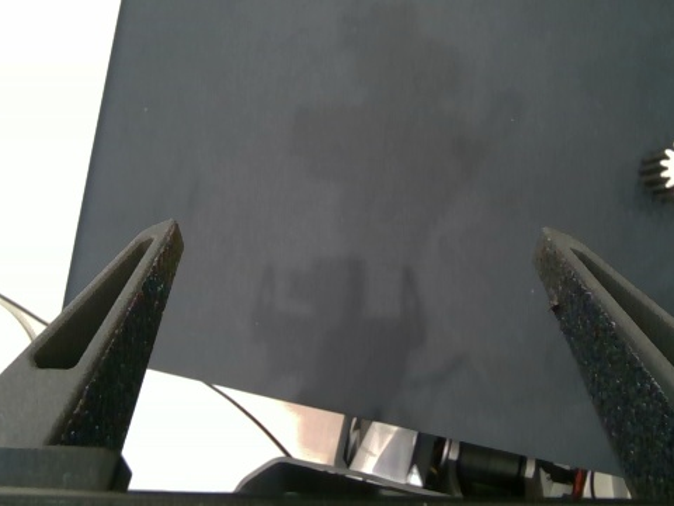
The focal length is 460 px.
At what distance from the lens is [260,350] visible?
0.363 meters

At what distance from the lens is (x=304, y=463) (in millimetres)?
411

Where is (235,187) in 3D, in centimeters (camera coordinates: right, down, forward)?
(-8.1, -5.2, 36.0)

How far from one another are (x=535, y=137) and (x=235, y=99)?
23.6 centimetres

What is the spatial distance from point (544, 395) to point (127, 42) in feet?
1.422

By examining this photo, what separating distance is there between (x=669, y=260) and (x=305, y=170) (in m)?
0.288

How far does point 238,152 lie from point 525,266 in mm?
242

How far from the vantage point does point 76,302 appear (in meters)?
0.087

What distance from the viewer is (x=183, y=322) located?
0.363 metres

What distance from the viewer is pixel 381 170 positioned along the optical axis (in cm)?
35.9

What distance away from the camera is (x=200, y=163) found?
360 millimetres

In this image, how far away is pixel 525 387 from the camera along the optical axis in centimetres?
36.0

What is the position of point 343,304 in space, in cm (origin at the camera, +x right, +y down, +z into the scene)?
(0.5, 4.1, 36.1)

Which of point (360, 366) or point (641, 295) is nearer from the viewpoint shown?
point (641, 295)

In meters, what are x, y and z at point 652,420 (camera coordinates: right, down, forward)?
(0.055, 0.030, 0.082)

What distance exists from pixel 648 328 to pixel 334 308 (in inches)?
10.86

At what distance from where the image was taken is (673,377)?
0.263 feet

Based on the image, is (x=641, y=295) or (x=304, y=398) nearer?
(x=641, y=295)

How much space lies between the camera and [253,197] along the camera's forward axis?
1.182ft

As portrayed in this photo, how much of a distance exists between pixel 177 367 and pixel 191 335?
0.095 ft
